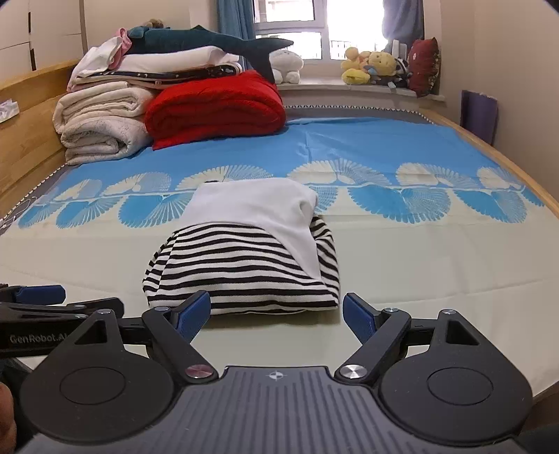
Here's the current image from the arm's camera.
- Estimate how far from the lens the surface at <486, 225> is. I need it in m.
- The camera is 0.445 metres from the surface at <486, 225>.
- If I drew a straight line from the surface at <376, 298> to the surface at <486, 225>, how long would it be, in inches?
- That's roughly 14.2 inches.
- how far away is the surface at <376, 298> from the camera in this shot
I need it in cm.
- 34.5 centimetres or so.
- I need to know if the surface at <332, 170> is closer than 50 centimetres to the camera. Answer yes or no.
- No
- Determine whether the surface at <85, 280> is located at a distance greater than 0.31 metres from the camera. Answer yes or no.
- Yes
